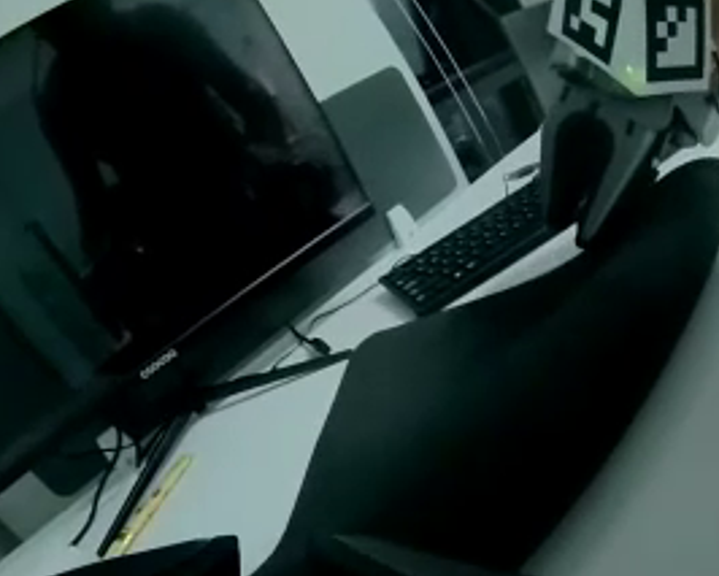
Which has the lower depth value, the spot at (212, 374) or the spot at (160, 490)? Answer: The spot at (160, 490) is closer.
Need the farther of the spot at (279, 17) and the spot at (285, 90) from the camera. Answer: The spot at (279, 17) is the farther one.
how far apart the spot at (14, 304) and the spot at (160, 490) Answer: Around 242 mm, point to point.
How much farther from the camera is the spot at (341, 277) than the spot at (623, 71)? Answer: Depth difference is 395 mm.
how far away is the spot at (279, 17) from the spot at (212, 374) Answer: I get 763 mm.
